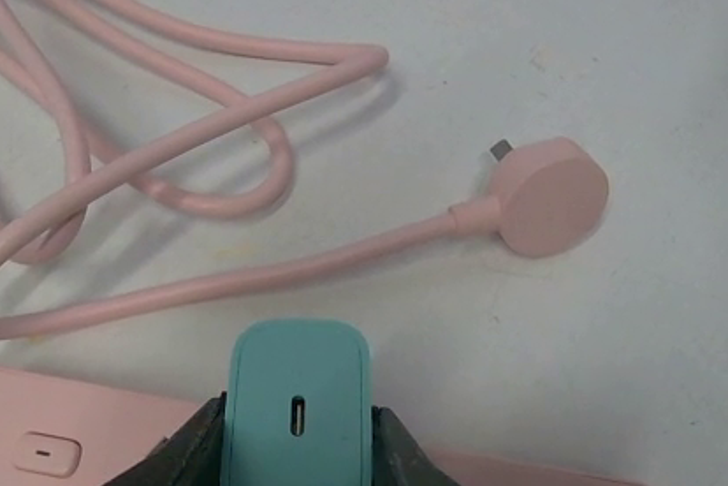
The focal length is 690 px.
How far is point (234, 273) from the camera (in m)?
0.23
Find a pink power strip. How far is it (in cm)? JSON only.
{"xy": [14, 444], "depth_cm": 18.5}
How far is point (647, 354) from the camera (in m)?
0.22
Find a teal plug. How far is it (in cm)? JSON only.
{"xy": [296, 458], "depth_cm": 11.0}
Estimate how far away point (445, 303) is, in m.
0.23
